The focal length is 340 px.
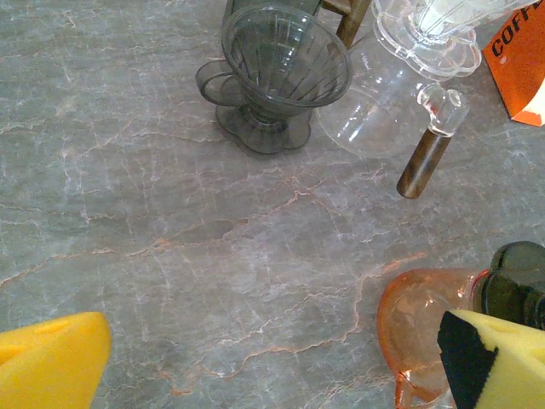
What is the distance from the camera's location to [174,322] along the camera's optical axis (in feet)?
0.770

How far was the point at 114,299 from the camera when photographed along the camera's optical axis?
0.230m

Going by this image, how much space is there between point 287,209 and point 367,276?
0.091m

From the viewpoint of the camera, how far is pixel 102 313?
0.225 metres

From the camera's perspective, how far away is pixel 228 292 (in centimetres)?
25.3

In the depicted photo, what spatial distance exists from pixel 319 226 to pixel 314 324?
8.3cm

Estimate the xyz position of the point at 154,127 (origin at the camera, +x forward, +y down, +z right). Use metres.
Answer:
(0.293, -0.068, -0.100)

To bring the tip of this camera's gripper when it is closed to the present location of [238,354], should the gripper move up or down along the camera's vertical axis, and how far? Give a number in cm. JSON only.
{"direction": "down", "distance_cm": 7.2}

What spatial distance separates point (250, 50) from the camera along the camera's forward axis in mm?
281

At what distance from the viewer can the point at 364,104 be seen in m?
0.314

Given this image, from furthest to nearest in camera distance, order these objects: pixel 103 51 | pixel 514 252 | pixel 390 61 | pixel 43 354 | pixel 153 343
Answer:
pixel 103 51, pixel 390 61, pixel 153 343, pixel 514 252, pixel 43 354

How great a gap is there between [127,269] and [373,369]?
0.663 feet

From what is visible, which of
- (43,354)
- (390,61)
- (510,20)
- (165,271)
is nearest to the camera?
(43,354)

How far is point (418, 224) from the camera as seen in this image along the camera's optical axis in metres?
0.329

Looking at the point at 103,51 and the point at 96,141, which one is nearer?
the point at 96,141

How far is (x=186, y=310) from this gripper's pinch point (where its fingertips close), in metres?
0.164

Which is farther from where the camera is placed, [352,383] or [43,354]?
[352,383]

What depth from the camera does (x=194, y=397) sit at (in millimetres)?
220

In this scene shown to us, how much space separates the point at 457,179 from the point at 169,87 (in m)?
0.319

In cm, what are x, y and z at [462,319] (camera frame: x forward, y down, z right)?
(8.3, 2.8, 4.8)

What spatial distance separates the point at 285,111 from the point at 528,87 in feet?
1.172

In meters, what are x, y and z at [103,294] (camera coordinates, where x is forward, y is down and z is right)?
(0.230, 0.062, -0.114)

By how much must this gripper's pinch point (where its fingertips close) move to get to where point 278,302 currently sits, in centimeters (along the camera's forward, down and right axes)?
(16.7, 4.1, 0.7)

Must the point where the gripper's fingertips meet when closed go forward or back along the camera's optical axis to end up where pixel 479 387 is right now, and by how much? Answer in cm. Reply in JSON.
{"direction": "back", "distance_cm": 1.7}

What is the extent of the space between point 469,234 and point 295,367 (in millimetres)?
228

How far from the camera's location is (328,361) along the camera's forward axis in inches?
9.95

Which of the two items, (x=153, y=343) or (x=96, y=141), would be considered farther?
(x=96, y=141)
